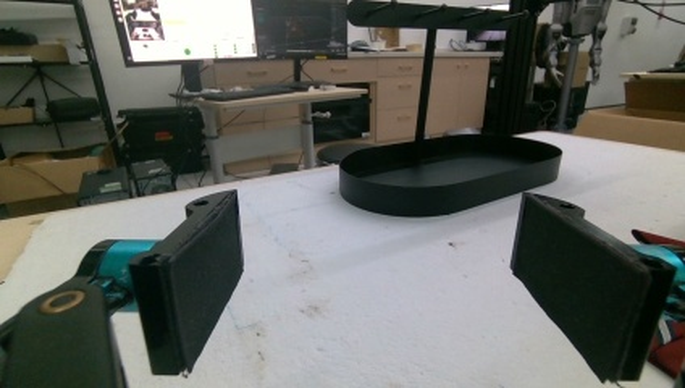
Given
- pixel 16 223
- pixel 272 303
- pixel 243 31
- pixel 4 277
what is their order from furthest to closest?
pixel 243 31, pixel 16 223, pixel 4 277, pixel 272 303

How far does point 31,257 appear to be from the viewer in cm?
28.9

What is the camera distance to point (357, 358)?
18.0cm

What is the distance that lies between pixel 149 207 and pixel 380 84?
231.8 cm

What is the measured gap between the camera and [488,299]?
0.739ft

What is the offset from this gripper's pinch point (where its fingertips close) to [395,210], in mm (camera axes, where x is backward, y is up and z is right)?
(-248, -10, 44)

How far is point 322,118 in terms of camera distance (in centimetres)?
244.5

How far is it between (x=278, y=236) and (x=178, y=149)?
7.122ft

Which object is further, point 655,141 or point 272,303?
point 655,141

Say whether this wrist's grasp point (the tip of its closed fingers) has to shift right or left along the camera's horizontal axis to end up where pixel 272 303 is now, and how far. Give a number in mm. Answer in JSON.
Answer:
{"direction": "left", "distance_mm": 55}

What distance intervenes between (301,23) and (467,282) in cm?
174.9

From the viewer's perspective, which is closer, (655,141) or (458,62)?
(655,141)

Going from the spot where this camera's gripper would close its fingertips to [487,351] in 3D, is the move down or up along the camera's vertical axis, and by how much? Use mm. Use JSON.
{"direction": "down", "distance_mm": 75}

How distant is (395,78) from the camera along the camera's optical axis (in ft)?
8.407

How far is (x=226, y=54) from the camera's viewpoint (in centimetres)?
158.1

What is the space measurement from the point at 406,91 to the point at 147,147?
71.92 inches

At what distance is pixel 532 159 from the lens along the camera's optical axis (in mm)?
519

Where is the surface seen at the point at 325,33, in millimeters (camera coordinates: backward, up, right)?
(-1782, 821, -88)

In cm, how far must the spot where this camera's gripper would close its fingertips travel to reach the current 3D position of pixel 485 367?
11.5

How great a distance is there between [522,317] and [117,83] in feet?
9.720

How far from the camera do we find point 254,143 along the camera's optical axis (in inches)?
81.72

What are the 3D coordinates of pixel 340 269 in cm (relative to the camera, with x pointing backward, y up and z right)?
(-26.5, -5.7, -0.2)

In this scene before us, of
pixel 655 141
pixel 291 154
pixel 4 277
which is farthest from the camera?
pixel 291 154

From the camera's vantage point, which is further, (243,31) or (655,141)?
(243,31)

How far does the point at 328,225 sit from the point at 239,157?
5.826ft

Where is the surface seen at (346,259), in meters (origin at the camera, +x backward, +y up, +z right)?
(-0.280, -0.052, 0.003)

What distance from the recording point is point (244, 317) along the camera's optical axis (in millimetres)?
212
